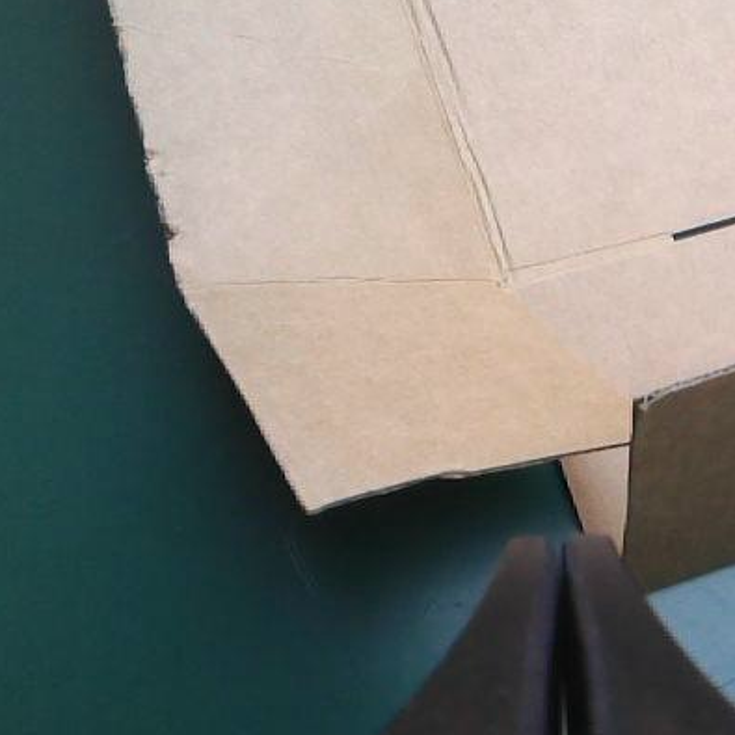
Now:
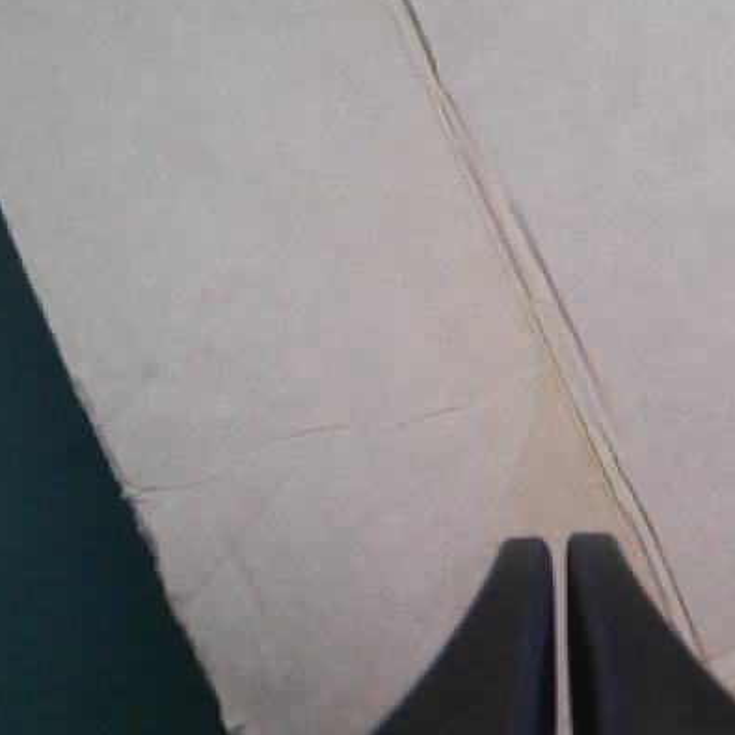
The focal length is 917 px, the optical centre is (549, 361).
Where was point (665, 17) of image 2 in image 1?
out of view
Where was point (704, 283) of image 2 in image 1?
[546, 41]
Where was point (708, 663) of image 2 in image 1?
[513, 270]
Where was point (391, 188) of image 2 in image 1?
out of view
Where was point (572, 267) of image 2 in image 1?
[453, 21]
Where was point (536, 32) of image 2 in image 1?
out of view
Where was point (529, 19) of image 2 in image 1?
out of view
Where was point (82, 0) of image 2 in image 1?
out of view
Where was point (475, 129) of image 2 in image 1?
out of view
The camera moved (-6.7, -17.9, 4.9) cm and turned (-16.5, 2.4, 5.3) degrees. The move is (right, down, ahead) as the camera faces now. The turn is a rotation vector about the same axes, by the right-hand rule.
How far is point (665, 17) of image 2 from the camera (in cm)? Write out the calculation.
Same point in image 1: out of view, so can't triangulate
Estimated depth ≈ 23.5 cm
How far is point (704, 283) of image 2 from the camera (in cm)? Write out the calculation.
Same point in image 1: (546, 41)
Lens distortion: small
Without the rotation = (546, 41) rotated by (16.5, -2.4, -5.3) degrees = (456, -295)
Shift in y = -295 - 283 = -578 px
Pixels from centre = -295 - 361 = -656 px
Depth = (focal length × move down - pixels from centre × move ahead) / shift = (917 × (-17.9) - (-656) × 4.9) / (-578) = (-16414.3 - (-3214.4)) / (-578) = -13199.9 / (-578) = 22.8 cm
